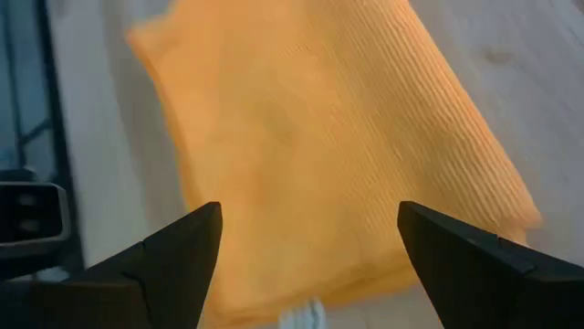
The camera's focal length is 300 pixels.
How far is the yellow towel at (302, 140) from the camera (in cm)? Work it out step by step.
Physical span ≈ 14.9 cm
Edges: (182, 174), (468, 95)
Span in the image = √((468 - 182)² + (174 - 95)²) = 297 px
Distance from the camera = focal length × physical span / span in the image = 300 × 14.9 / 297 = 15.1 cm
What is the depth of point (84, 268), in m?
0.219
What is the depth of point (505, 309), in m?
0.063
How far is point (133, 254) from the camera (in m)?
0.065
